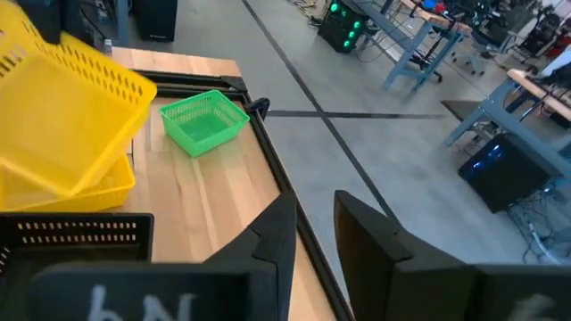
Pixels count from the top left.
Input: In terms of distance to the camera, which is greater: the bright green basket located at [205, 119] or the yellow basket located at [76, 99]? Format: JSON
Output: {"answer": "bright green basket"}
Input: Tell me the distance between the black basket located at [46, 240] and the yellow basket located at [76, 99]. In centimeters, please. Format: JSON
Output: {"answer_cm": 17}
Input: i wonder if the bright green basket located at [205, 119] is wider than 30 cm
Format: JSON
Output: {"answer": false}
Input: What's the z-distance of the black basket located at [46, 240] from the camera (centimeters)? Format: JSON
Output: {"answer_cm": 33}
